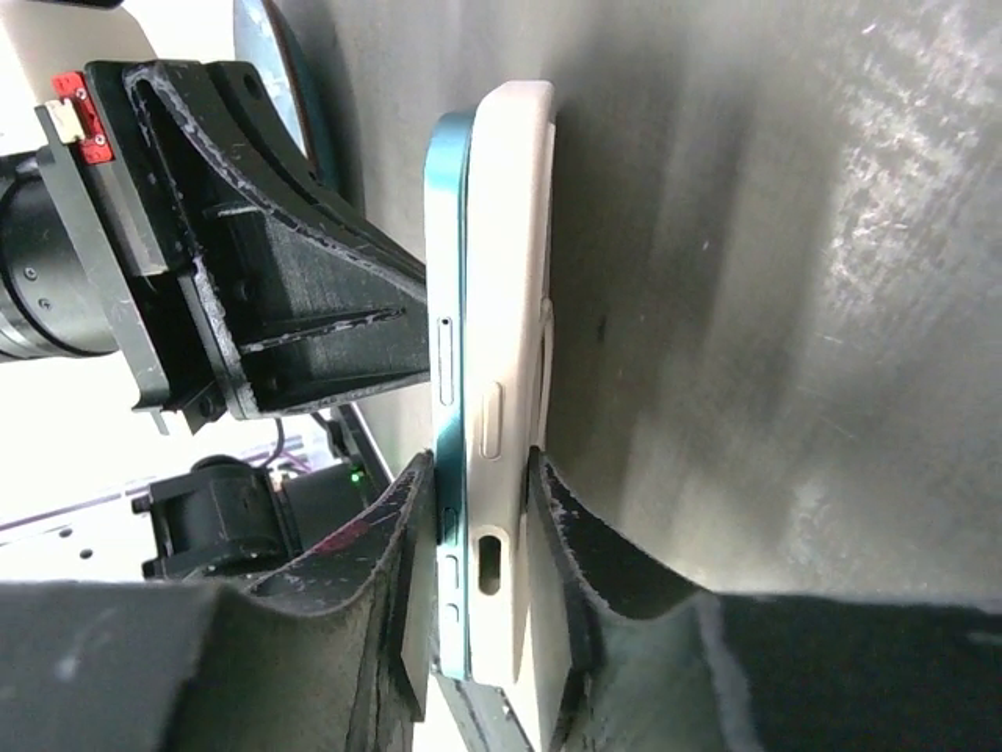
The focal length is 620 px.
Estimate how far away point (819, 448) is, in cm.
11.3
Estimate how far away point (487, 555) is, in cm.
14.6
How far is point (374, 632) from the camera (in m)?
0.063
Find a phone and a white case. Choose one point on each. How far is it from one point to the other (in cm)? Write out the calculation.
Phone: pixel (446, 165), depth ≈ 11.9 cm
White case: pixel (509, 312), depth ≈ 12.2 cm
Gap in the image plane ≈ 3.1 cm
Depth gap = 12.2 - 11.9 = 0.3 cm
Distance = √(gap in the image plane² + depth gap²) = √(3.1² + 0.3²) = 3.1 cm
